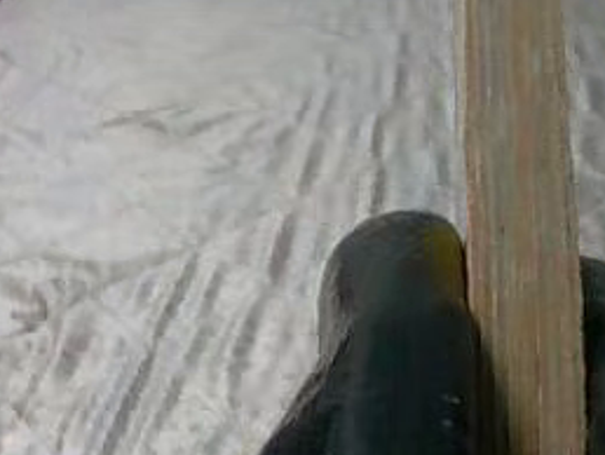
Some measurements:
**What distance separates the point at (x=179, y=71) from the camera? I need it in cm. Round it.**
114 centimetres

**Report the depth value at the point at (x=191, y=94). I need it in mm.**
1080 millimetres

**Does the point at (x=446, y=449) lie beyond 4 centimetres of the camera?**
Yep

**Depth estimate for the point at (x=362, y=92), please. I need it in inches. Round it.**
40 inches

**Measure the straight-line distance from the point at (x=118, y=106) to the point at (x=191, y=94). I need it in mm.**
78 millimetres

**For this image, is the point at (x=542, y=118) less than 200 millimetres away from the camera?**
Yep

